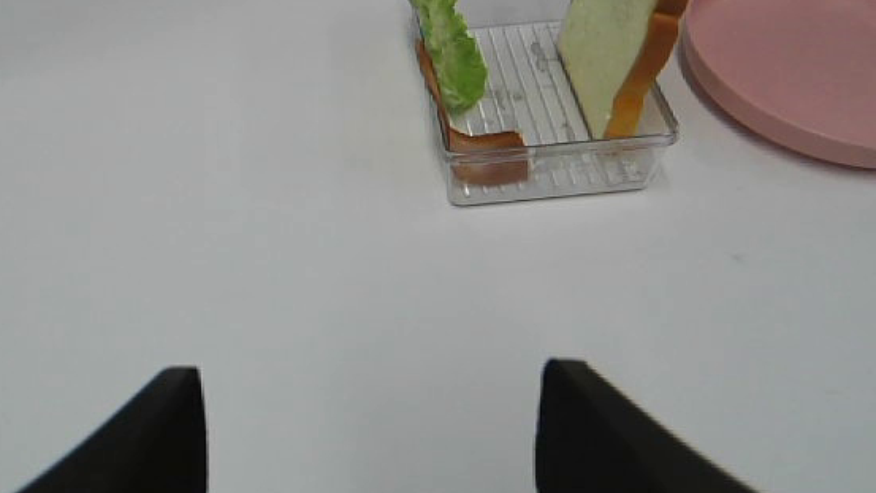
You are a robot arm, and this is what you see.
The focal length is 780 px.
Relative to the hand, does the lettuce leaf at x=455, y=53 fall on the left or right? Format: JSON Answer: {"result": "right"}
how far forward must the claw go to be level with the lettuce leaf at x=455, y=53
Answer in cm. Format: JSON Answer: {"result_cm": 39.8}
